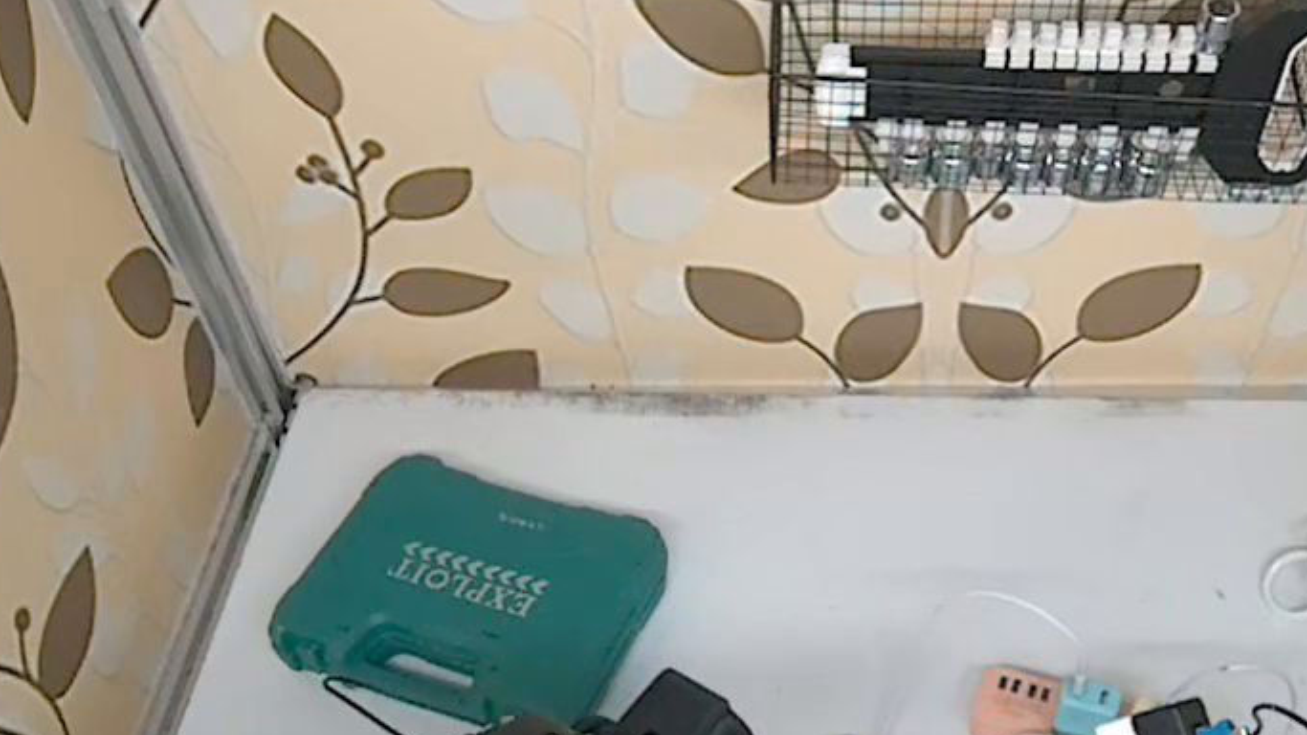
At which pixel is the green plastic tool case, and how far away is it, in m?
(427, 579), 1.041 m
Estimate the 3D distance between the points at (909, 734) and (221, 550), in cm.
61.3
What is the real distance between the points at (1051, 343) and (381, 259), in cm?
56.9
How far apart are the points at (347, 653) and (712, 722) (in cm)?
43.6
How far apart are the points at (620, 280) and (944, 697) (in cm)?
44.2
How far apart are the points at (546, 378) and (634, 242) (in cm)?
17.7
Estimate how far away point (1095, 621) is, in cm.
107.0
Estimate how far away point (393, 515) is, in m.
1.093
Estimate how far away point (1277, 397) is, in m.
1.240
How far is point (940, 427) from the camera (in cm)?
122.9
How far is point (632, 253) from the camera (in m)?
1.151
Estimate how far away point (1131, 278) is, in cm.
116.8
